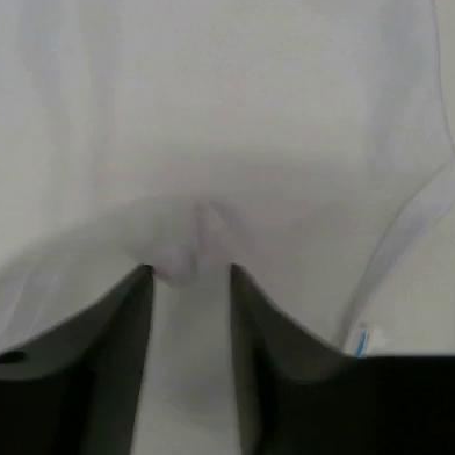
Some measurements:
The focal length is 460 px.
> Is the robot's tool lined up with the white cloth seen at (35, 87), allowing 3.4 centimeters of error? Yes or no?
No.
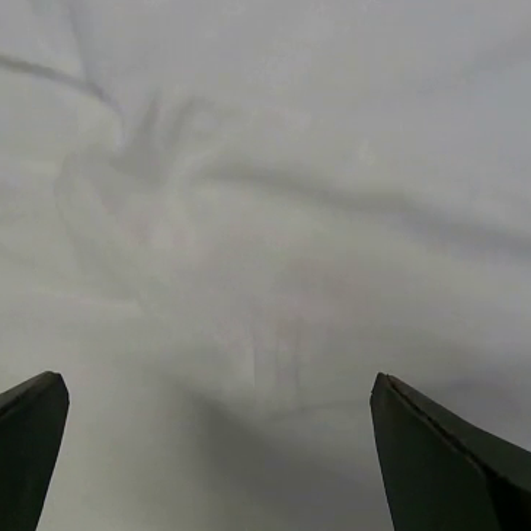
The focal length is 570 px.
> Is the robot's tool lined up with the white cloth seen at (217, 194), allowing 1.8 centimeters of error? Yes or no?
Yes.
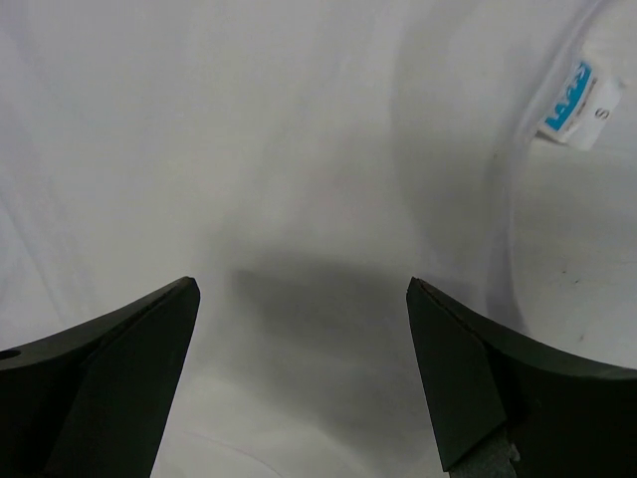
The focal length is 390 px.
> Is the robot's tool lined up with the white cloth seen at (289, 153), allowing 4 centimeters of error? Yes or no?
Yes.
